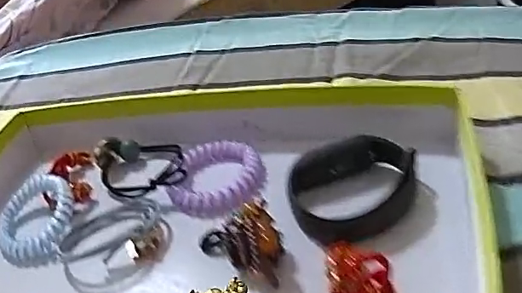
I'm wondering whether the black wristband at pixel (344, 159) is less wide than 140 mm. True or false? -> True.
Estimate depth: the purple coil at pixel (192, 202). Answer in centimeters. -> I'd say 26.4 cm.
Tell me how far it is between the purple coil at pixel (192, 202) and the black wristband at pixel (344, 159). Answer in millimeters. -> Roughly 79 mm.
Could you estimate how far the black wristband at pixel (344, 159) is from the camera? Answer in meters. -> That's 0.254 m.
